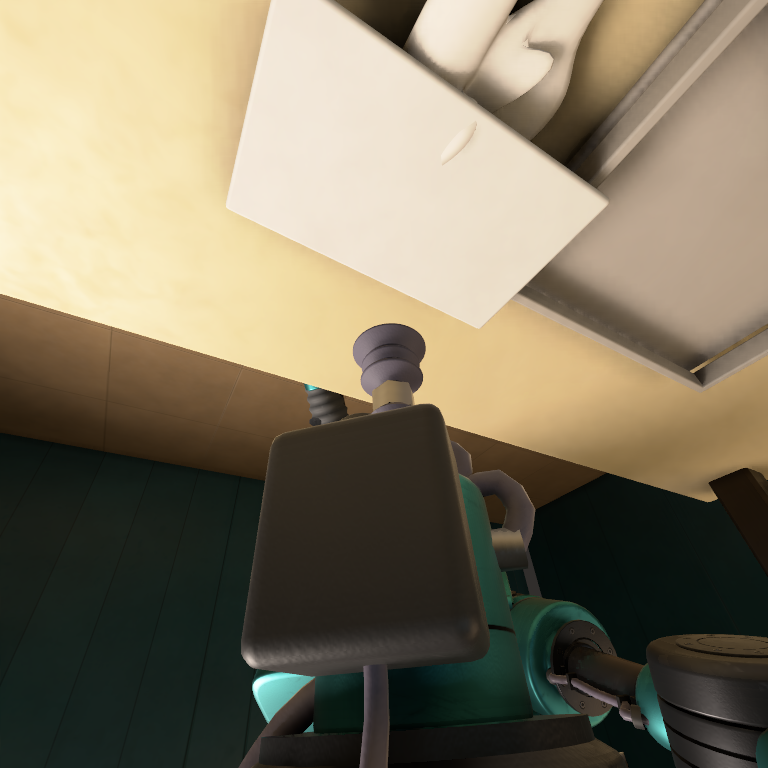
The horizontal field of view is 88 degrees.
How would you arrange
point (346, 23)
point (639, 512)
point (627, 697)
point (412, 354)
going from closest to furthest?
point (412, 354), point (346, 23), point (627, 697), point (639, 512)

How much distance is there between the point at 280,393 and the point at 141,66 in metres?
1.545

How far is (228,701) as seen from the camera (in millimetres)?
1649

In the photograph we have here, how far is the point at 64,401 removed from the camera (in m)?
1.667

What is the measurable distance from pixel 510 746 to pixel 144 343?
1.667 metres

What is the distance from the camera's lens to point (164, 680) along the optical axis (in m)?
1.591

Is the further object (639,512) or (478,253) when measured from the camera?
(639,512)

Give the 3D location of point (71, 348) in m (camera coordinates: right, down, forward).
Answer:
(-1.142, -0.130, 1.444)

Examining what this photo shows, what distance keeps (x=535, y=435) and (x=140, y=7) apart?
512 millimetres

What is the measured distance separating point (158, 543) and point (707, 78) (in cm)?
225.0

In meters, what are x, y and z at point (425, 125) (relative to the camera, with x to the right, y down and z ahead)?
(0.021, -0.133, 0.204)

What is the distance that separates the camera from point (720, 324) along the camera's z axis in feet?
1.197

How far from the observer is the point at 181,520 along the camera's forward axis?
1.963 m

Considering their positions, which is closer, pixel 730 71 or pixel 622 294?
pixel 730 71

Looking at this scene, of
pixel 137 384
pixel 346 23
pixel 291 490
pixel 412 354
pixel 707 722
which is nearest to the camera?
pixel 291 490

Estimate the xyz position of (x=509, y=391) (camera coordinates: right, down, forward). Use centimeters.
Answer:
(13.9, 0.8, 43.7)

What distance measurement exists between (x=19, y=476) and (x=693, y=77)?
2.416 m

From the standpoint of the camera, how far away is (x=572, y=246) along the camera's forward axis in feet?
0.965

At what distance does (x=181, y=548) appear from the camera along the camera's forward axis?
189.1 cm

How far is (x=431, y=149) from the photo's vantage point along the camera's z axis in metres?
0.212

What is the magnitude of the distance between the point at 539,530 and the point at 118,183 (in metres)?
3.055

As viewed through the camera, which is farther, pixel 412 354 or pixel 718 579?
pixel 718 579

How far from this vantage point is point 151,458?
2.048 meters
